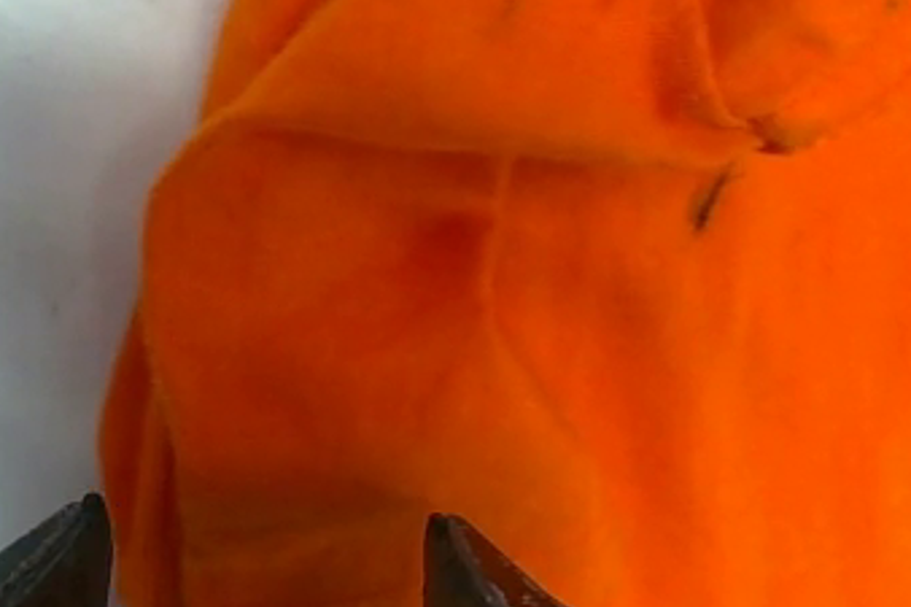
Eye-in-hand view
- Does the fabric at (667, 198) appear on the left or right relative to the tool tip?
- Right
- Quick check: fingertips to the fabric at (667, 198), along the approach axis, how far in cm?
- 7 centimeters
